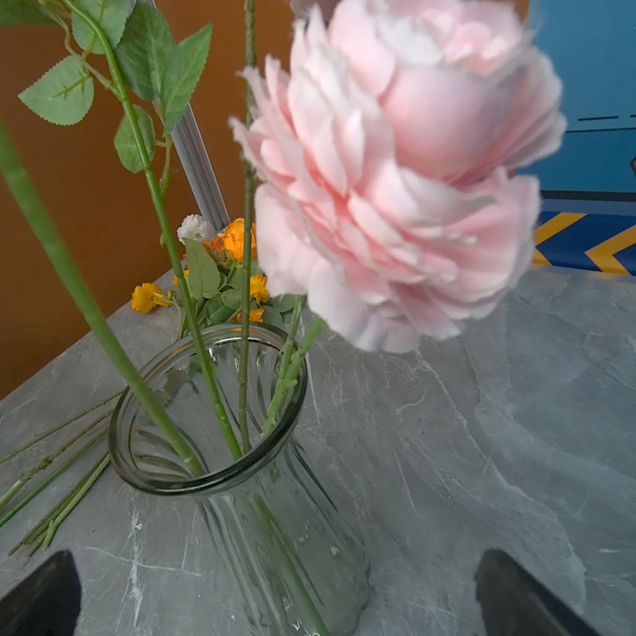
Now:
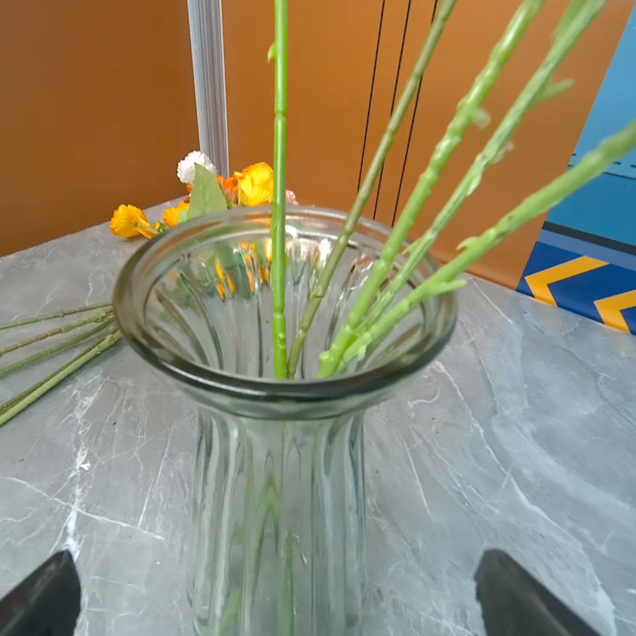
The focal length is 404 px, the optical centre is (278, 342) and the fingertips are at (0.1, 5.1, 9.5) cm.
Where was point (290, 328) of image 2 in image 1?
[229, 410]
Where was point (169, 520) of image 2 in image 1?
[204, 558]
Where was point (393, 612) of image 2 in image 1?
[385, 605]
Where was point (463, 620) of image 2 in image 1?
[444, 603]
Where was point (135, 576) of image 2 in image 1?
[183, 609]
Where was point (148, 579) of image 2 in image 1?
[193, 610]
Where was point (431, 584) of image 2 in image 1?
[417, 576]
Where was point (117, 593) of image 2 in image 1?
[172, 625]
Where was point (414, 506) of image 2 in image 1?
[402, 508]
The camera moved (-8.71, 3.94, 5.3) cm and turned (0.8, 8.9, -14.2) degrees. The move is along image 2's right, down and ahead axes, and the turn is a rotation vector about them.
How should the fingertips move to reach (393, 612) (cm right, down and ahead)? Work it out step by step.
Match in image 1: (385, 605)
Lens distortion: small
With the camera's turn undone = (385, 605) rotated by (-0.8, -8.9, 14.2) degrees = (254, 619)
Parallax in x = 254 − 393 = -139 px
Pixels from centre = 254 − 278 = -24 px
Depth = (focal length × move right − pixels from centre × move ahead) / parallax = (404 × (-8.71) − (-24) × 5.3) / (-139) = (-3518.84 − (-127.2)) / (-139) = -3391.64 / (-139) = 24.4 cm
Right of the camera ≈ 7.0 cm
Down from the camera ≈ 15.2 cm
From the fingertips = (right, down, depth) − fingertips = (7.0, 15.2, 24.4) − (0.1, 5.1, 9.5) = (6.9, 10.1, 14.9) cm
Would closing now pinch that exact spot? no
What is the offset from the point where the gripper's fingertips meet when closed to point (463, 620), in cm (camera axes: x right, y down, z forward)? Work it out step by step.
Match in image 1: (444, 603)
Lens distortion: small
With the camera's turn undone = (444, 603) rotated by (-0.8, -8.9, 14.2) degrees = (310, 625)
Parallax in x = 310 − 463 = -153 px
Pixels from centre = 310 − 278 = 32 px
Depth = (focal length × move right − pixels from centre × move ahead) / parallax = (404 × (-8.71) − 32 × 5.3) / (-153) = (-3518.84 − 169.6) / (-153) = -3688.44 / (-153) = 24.1 cm
Right of the camera ≈ 11.1 cm
Down from the camera ≈ 15.5 cm
From the fingertips = (right, down, depth) − fingertips = (11.1, 15.5, 24.1) − (0.1, 5.1, 9.5) = (11.0, 10.4, 14.6) cm
Would closing now pinch that exact spot? no
